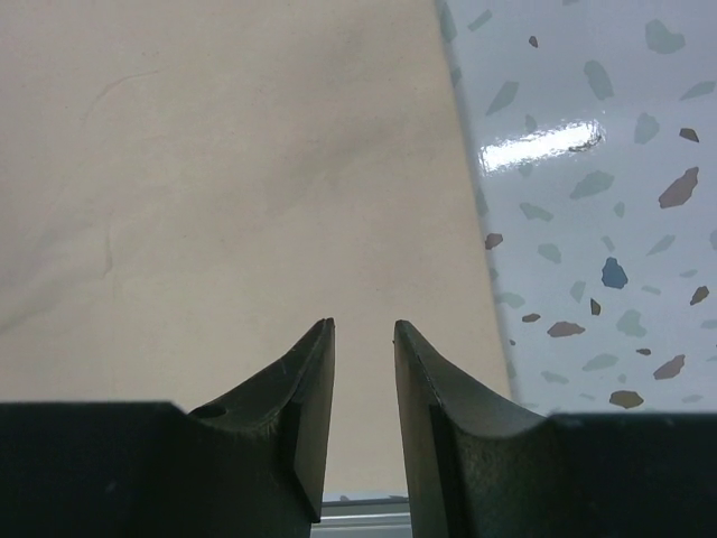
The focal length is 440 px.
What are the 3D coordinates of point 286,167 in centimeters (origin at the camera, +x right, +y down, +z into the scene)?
(-4.3, -5.7, 23.3)

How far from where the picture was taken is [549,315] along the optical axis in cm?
26.1

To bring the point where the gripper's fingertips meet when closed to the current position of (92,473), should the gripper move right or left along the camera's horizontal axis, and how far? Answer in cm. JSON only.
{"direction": "left", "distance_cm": 1.8}

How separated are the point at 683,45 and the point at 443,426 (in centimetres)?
21.0

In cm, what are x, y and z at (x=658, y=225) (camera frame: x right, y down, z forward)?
(15.0, -2.6, 22.5)

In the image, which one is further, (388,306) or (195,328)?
(195,328)

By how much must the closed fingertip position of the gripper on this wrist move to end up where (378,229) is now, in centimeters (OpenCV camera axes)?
(0.7, -4.4, 9.6)

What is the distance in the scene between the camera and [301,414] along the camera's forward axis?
3.01 inches

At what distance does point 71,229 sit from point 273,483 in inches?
10.95

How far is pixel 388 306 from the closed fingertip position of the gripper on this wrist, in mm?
123

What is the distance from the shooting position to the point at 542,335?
0.884 ft

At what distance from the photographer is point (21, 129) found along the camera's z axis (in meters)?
0.239

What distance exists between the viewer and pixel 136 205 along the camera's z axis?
25.5 cm

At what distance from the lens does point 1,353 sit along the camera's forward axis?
1.116 feet

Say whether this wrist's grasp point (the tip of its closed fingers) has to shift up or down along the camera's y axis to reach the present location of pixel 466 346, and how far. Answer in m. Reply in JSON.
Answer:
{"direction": "down", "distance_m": 0.027}

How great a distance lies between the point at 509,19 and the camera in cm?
18.6

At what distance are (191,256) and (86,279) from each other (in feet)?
0.267

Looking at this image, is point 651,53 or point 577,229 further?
point 577,229

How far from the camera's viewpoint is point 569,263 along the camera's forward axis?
0.242 metres

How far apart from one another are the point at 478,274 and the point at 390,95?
4.29 inches

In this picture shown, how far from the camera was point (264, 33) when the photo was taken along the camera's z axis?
20.0 cm

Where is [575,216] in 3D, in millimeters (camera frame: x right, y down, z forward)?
(108, -31, 228)

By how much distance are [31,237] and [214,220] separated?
0.416 feet

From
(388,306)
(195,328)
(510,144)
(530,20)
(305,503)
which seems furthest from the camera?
(195,328)

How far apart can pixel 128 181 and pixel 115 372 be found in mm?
165

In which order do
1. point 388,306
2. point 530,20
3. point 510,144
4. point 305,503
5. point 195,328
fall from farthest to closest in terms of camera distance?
point 195,328 → point 388,306 → point 510,144 → point 530,20 → point 305,503

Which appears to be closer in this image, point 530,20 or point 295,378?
point 295,378
